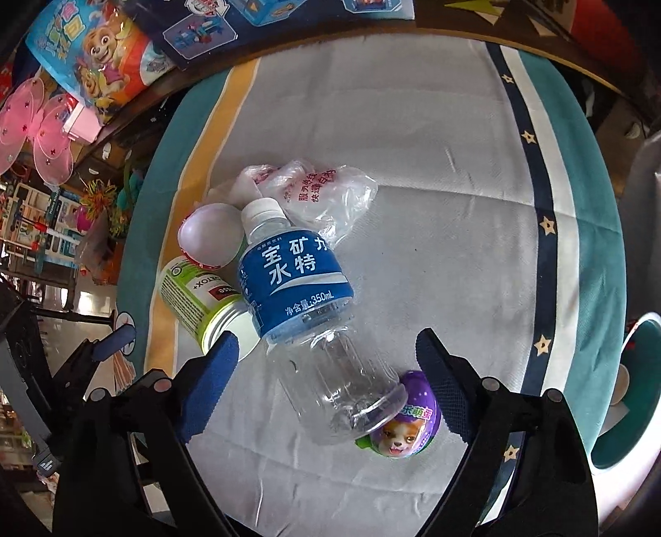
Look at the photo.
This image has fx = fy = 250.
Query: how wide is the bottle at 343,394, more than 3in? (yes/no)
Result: no
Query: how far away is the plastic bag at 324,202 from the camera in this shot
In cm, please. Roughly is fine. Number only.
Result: 16
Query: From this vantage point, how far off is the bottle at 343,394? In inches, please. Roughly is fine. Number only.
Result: 4
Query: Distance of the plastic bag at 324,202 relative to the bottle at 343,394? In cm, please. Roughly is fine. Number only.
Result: 12
